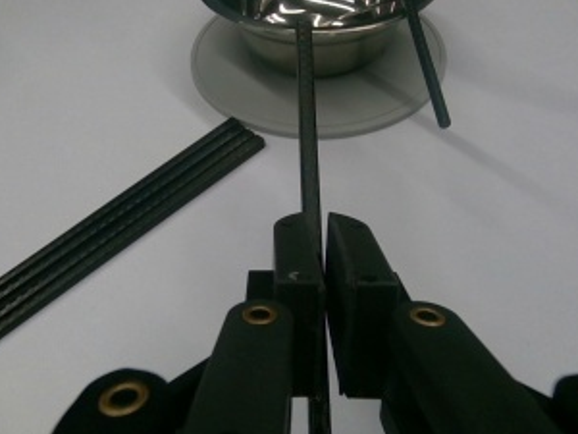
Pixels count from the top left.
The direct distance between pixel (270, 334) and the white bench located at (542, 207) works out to 18.0cm.
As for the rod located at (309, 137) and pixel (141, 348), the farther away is pixel (141, 348).
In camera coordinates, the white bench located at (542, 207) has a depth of 19.6cm.
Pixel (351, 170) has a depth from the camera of 21.2cm.
